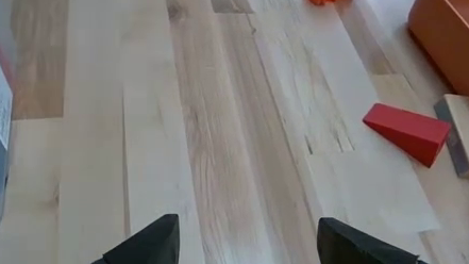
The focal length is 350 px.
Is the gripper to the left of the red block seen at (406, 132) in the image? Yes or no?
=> yes
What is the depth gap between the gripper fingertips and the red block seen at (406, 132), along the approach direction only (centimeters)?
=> 16.9
